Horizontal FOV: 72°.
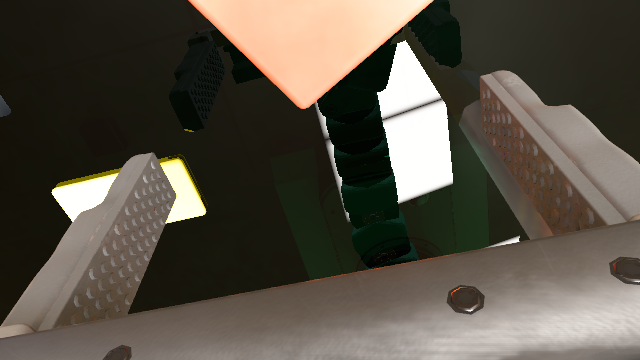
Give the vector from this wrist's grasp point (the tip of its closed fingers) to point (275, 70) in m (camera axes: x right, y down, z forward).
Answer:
(-0.012, -0.020, -0.017)

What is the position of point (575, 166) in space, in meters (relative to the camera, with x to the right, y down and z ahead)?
(0.054, -0.003, 0.094)

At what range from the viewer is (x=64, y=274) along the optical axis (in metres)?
0.106

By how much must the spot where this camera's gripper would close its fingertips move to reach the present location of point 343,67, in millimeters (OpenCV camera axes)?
(8, -21, -17)

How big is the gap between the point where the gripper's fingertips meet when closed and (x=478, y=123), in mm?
62

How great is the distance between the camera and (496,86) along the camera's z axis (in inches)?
5.16

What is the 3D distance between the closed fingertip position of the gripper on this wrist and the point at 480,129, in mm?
61

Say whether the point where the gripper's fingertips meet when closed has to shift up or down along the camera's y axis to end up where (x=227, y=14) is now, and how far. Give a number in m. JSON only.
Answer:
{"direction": "up", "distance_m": 0.033}

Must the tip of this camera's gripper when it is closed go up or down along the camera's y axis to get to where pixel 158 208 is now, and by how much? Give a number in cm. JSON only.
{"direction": "down", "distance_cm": 2.3}

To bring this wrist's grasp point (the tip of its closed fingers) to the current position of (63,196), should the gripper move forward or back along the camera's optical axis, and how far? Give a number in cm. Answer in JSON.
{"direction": "forward", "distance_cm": 3.8}

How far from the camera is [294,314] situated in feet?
0.207

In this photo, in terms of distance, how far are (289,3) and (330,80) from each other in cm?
2.6

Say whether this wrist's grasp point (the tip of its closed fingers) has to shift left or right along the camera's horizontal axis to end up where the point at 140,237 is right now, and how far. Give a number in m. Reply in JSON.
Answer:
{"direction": "left", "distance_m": 0.053}

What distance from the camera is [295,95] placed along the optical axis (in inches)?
5.49

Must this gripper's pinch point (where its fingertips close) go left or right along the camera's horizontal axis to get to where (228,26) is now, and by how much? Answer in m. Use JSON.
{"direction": "left", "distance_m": 0.025}

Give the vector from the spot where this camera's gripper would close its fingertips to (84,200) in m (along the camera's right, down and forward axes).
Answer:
(-0.101, 0.023, 0.040)

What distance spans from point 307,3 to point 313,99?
0.029m

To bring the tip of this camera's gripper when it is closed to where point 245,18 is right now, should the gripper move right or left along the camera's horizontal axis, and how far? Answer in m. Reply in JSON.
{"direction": "left", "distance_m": 0.020}

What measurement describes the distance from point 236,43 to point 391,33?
4.6 centimetres

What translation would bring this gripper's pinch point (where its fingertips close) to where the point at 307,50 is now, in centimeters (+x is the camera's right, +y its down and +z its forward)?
(-0.2, -2.5, -2.1)
